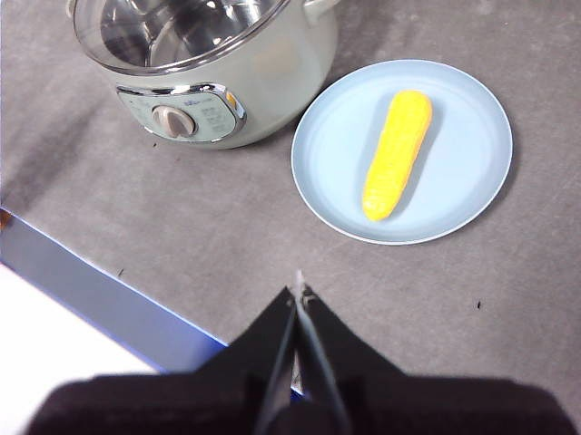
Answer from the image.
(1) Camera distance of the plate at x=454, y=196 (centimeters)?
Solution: 37.2
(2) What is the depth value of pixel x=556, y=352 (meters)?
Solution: 0.308
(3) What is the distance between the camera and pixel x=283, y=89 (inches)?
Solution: 15.4
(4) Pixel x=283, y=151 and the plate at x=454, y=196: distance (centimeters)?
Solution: 18.0
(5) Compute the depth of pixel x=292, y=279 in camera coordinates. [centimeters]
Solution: 38.0
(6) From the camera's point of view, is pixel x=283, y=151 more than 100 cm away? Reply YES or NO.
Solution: NO
